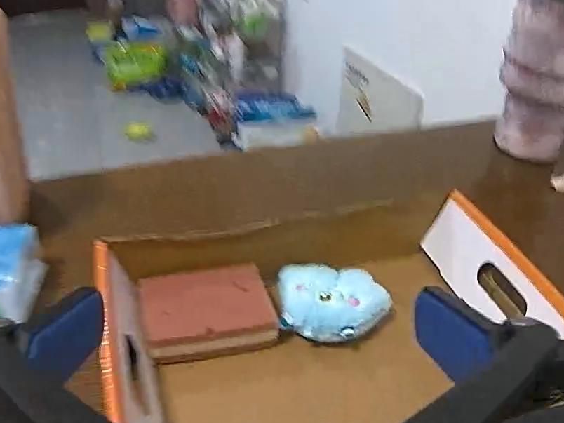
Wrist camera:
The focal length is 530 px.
I want a half-size crop that excludes the orange strip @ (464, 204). Which half do I discard, right or left?
right
If the image were flipped only top to bottom, which side of the orange strip would the pink sponge block @ (211, 311) be on, right or left?
left
